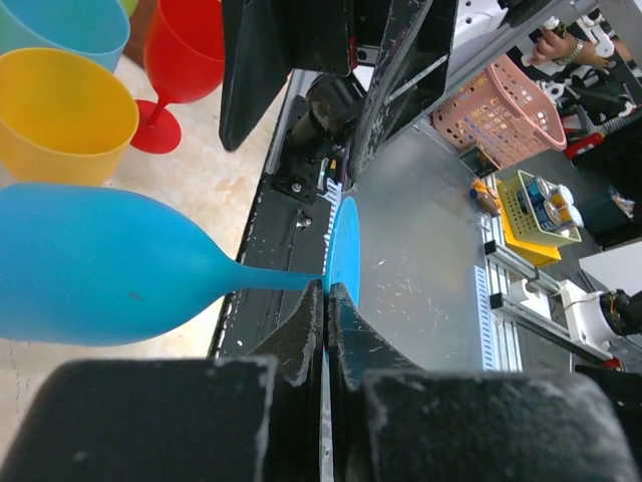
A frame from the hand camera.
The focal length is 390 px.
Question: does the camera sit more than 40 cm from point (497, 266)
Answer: Yes.

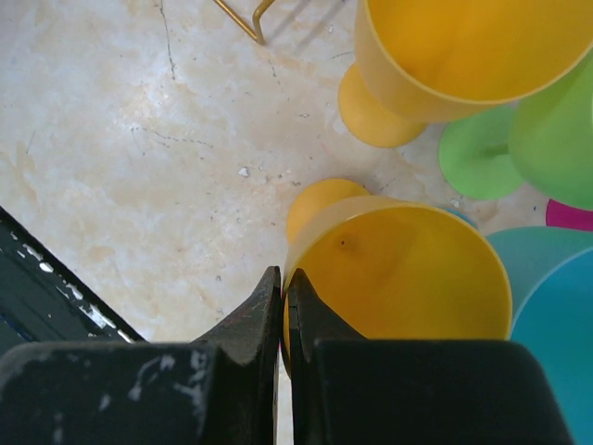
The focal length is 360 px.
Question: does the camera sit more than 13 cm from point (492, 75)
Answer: Yes.

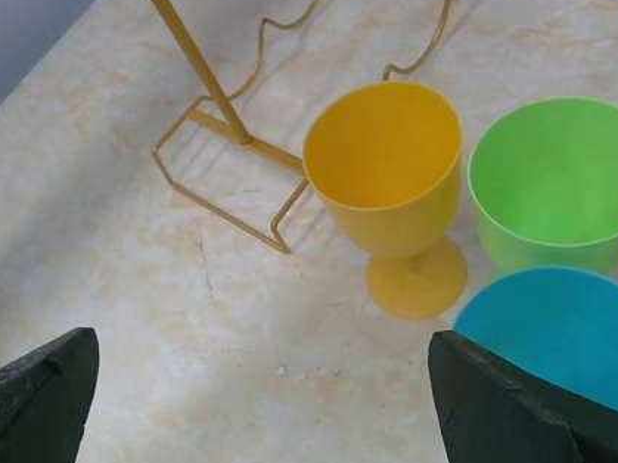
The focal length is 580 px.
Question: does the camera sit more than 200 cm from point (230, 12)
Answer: No.

